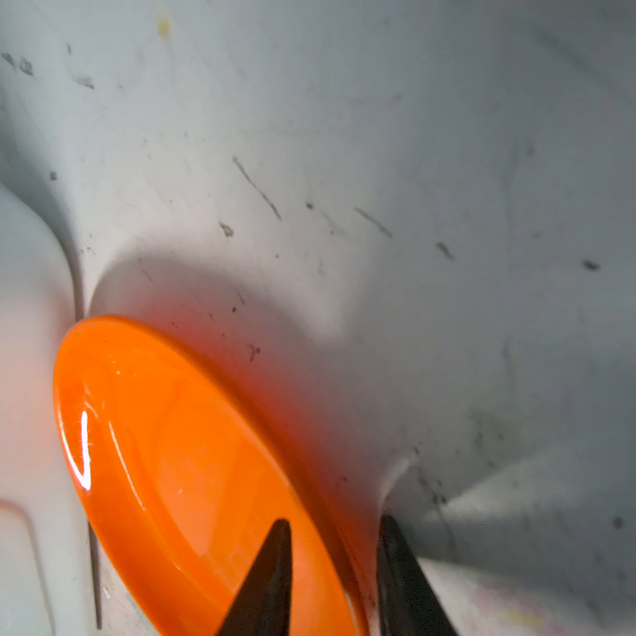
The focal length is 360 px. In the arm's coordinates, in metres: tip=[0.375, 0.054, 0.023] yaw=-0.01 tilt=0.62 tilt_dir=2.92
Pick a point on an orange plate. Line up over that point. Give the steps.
Orange plate: pixel (184, 482)
Where the gripper would land: (327, 528)
Offset right in the picture ≈ -0.070 m
Offset up in the picture ≈ -0.022 m (measured in the arm's xy plane; from this camera angle, the point appears above the landing spot)
Picture right, in the arm's axes = (cos(yaw), sin(yaw)) = (cos(-0.01), sin(-0.01)) = (1.000, -0.010)
Picture up, in the arm's axes = (-sin(yaw), cos(yaw)) = (0.010, 1.000)
Move = offset right × picture right + offset up × picture up = -0.070 × (1.000, -0.010) + (-0.022) × (0.010, 1.000) = (-0.070, -0.021) m
Goal = tip + move = (0.375, 0.054) + (-0.070, -0.021) = (0.305, 0.033) m
Length of the move = √((-0.070)² + (-0.021)²) = 0.073 m
Lined up already (within 0.02 m)? 0.073 ≥ 0.02, so no
